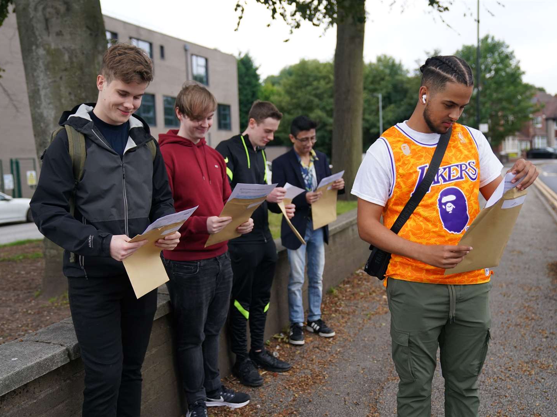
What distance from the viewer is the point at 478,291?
2.42 meters

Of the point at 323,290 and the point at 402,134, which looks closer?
the point at 402,134

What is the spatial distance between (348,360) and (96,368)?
267cm

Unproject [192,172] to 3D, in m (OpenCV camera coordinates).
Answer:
(-0.55, -0.23, 3.23)

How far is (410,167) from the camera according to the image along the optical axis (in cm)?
238

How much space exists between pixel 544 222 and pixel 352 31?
660 cm

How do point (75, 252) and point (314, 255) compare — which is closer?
point (75, 252)

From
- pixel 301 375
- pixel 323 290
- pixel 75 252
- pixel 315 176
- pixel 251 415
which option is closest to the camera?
pixel 75 252

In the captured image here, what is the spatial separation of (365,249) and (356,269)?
624mm

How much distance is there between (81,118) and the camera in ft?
7.68

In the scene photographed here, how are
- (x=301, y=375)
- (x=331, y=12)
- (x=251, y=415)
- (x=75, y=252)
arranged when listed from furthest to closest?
(x=331, y=12) > (x=301, y=375) > (x=251, y=415) > (x=75, y=252)

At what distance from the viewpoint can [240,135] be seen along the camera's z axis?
13.6 ft

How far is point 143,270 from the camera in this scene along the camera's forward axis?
7.79 ft

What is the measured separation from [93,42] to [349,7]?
3907 mm

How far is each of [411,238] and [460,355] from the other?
63cm

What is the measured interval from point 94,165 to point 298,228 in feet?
9.23

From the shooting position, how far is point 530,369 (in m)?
4.10

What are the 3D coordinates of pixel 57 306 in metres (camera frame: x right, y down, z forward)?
(-2.14, 0.95, 4.88)

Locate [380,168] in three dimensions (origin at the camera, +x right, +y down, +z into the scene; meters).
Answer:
(0.49, -0.19, 2.40)

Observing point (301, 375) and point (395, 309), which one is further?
point (301, 375)

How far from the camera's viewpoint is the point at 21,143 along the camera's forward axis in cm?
2499

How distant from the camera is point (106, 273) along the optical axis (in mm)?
2336

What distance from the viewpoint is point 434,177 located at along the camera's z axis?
2.35 m
